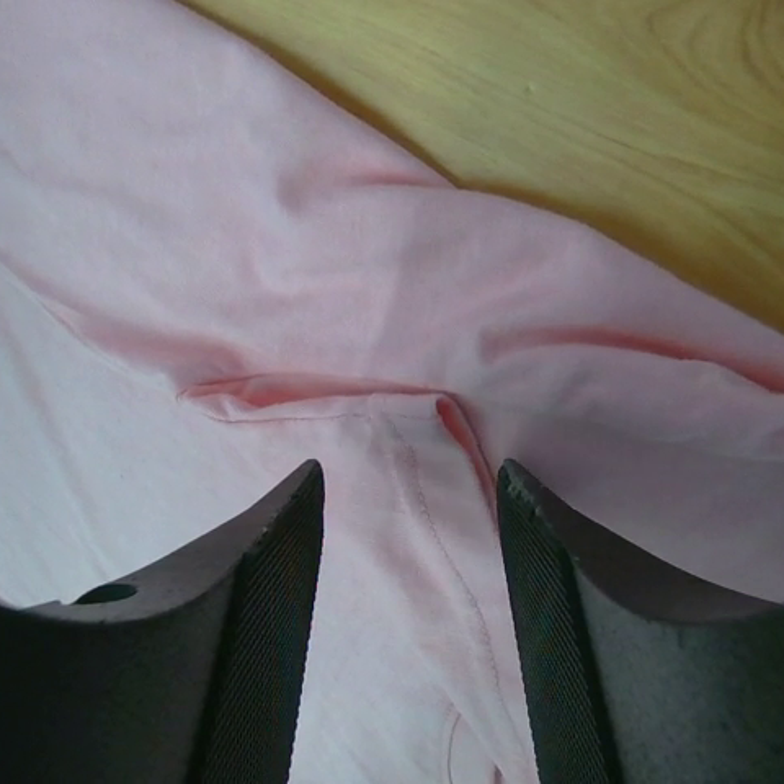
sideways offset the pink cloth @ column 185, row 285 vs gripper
66 mm to the left.

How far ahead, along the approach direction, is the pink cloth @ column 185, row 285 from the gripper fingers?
62 mm.

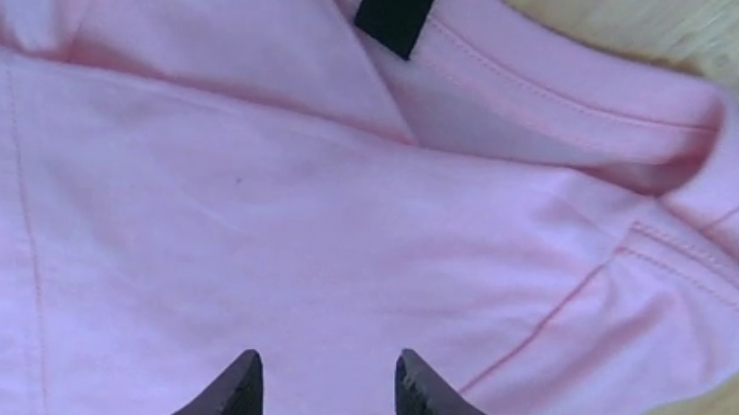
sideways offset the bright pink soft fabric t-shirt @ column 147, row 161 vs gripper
54 mm to the left.

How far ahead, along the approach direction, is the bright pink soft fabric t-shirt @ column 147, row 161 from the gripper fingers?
72 mm.

